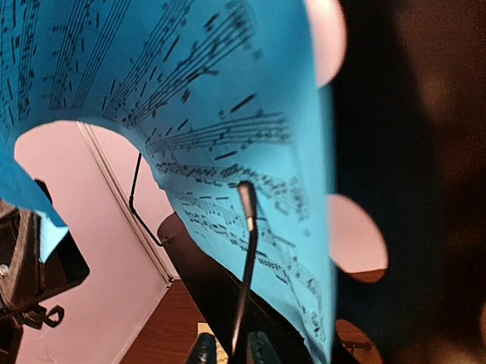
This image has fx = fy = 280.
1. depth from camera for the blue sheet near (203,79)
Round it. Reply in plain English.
The camera is 8 cm from the blue sheet near (203,79).
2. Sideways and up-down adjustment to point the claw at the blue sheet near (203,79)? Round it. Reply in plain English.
Move 1 cm to the left and 9 cm up to align with the blue sheet near (203,79).
